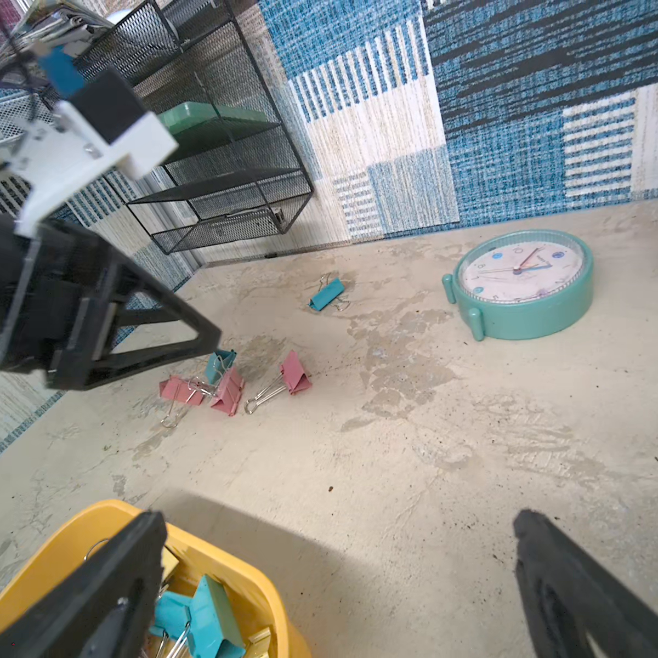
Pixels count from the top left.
### Picture a shutter sliding down over the image from the top. Which gets covered first: the teal clip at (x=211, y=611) or the round teal clock?
the round teal clock

### Would the left arm have the shorter reach to the round teal clock, if arms stood at the photo's left and right edges?
no

### If a background remover erased everything farther away than the nearer of the round teal clock and the teal clip, would the round teal clock be erased?
yes

### To bring the round teal clock horizontally closer to the teal clip, is moving it leftward in the image the wrong way?
no

### From which side should air be blown at the teal clip to move it away from the photo's middle, right or left?
right

### Is `depth(the round teal clock) - depth(the teal clip)` positive or negative?
positive

